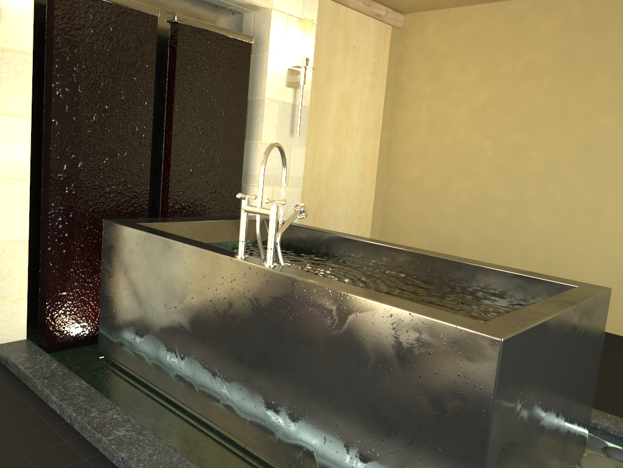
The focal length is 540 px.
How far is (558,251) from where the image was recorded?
4500mm

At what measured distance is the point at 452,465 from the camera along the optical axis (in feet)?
4.88

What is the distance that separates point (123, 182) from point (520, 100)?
3.38 meters

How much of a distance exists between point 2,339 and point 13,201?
0.71 meters

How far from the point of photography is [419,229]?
539 centimetres

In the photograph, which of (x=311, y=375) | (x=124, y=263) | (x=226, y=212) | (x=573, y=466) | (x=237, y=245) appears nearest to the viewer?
(x=311, y=375)

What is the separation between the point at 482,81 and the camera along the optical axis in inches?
193

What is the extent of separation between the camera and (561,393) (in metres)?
1.85

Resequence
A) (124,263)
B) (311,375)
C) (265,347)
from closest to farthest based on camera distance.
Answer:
1. (311,375)
2. (265,347)
3. (124,263)

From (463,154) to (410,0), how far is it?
1.49 metres

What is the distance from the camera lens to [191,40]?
3.33 meters

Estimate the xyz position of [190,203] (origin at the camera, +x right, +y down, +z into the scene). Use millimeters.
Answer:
(-788, -142, 3502)

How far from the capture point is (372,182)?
5.46m

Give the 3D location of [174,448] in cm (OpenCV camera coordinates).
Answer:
(-50, 80, 195)

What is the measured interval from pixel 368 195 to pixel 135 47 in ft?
9.65

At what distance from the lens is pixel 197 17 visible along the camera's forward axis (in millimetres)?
3660

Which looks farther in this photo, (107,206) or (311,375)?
(107,206)

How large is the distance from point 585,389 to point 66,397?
2.10 m

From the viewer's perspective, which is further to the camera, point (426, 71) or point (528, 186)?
point (426, 71)

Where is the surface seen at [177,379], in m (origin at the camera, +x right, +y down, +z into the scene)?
(-0.59, 0.68, 2.38)

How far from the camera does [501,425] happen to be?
1464 mm

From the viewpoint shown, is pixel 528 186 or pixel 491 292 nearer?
pixel 491 292

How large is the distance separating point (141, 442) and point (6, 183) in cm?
150
